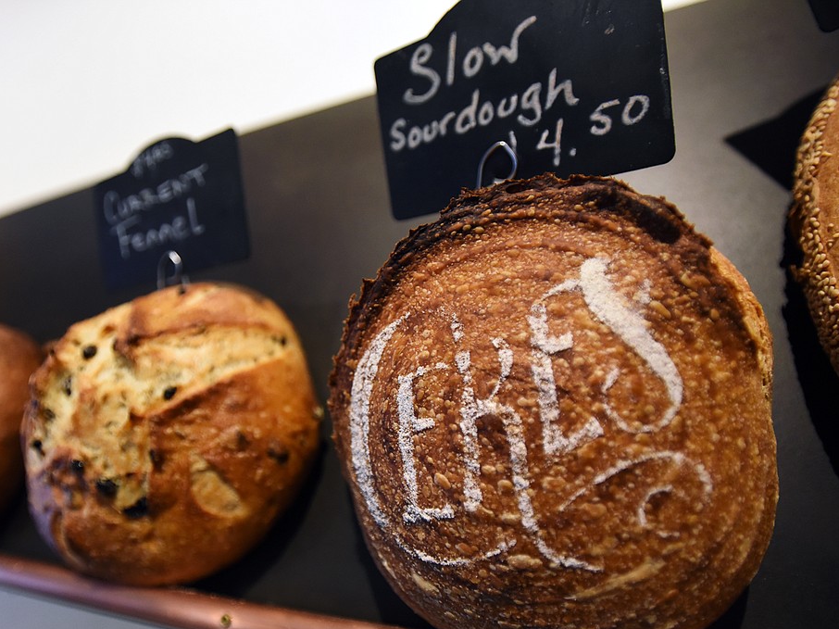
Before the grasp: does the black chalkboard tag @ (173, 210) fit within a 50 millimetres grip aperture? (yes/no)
no
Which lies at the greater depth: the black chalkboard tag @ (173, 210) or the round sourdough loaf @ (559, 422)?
the black chalkboard tag
